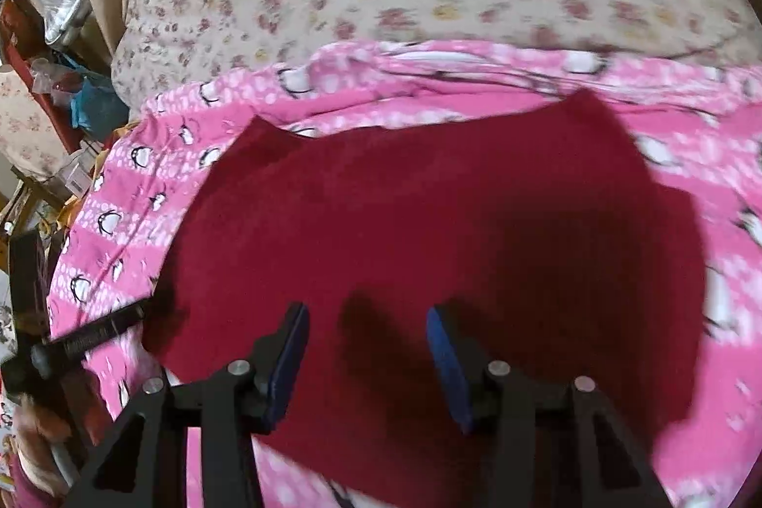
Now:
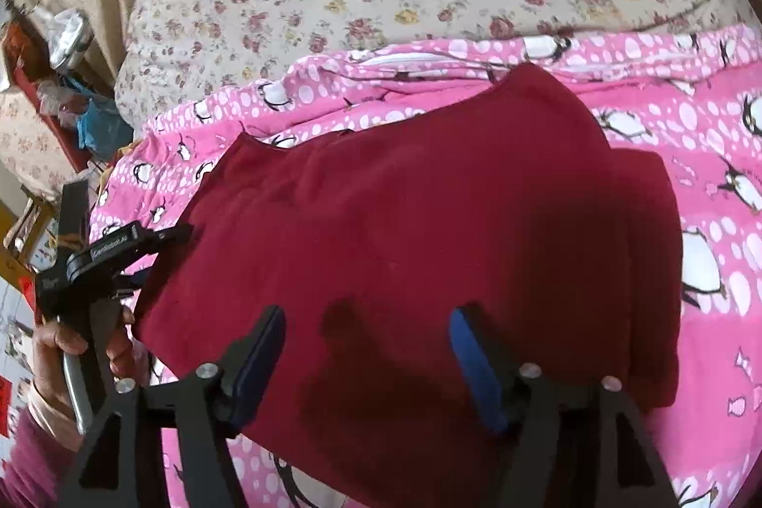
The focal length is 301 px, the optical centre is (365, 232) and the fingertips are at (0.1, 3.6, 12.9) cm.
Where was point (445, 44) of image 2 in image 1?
[487, 47]
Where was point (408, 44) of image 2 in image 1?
[447, 42]
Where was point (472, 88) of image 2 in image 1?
[511, 96]
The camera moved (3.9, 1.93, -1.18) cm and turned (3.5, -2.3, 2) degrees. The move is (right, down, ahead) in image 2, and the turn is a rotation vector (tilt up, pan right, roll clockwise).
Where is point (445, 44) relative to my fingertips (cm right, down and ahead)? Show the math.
Same point in image 1: (487, 47)
Lens distortion: too large to triangulate
Estimated depth ~ 24.3 cm
Right of the camera ~ 7.8 cm
Down from the camera ~ -18.2 cm
From the fingertips = (right, down, depth) - fingertips = (7.8, -18.2, 24.3) - (0.1, 3.6, 12.9) = (7.7, -21.8, 11.4) cm
Is that point where the fingertips would close? no
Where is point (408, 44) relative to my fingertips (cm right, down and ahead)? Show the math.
Same point in image 1: (447, 42)
Lens distortion: too large to triangulate
Estimated depth ~ 25.6 cm
Right of the camera ~ 4.3 cm
Down from the camera ~ -18.8 cm
From the fingertips = (right, down, depth) - fingertips = (4.3, -18.8, 25.6) - (0.1, 3.6, 12.9) = (4.2, -22.4, 12.7) cm
Is that point where the fingertips would close? no
